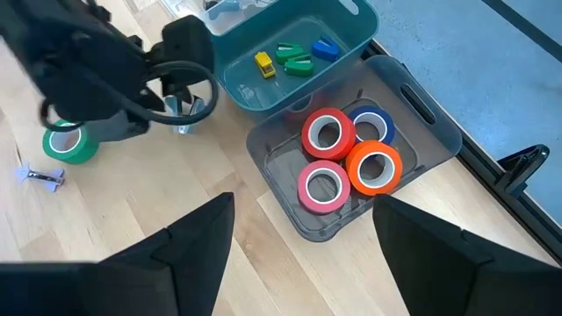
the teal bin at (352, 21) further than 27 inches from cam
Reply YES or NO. NO
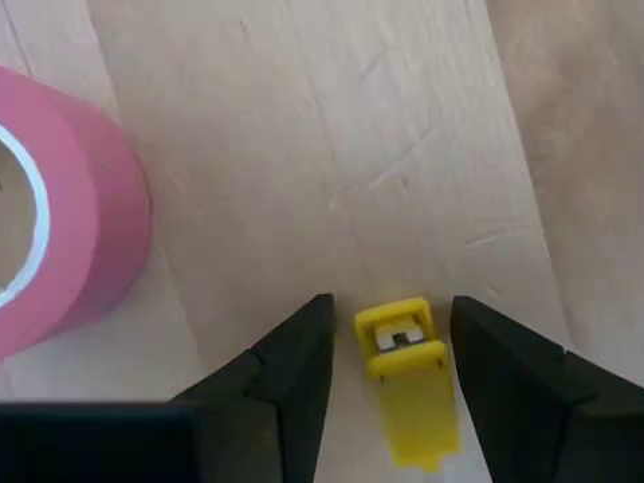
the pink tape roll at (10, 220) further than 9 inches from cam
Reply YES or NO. NO
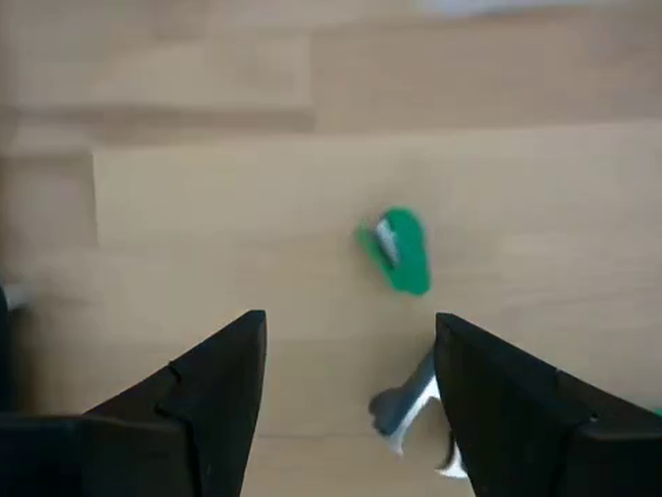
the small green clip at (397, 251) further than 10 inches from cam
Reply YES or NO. NO
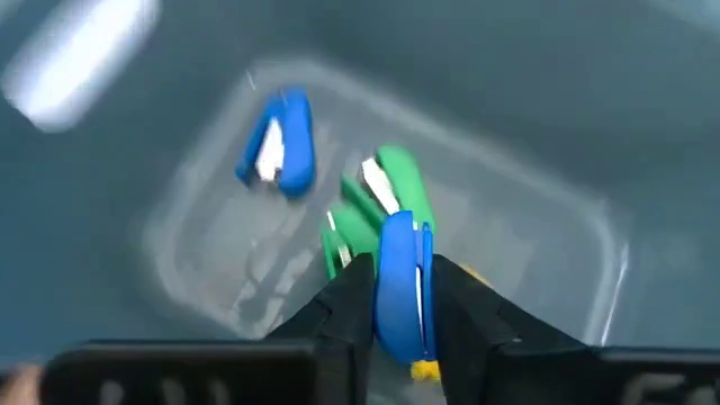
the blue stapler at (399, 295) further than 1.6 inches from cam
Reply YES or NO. YES
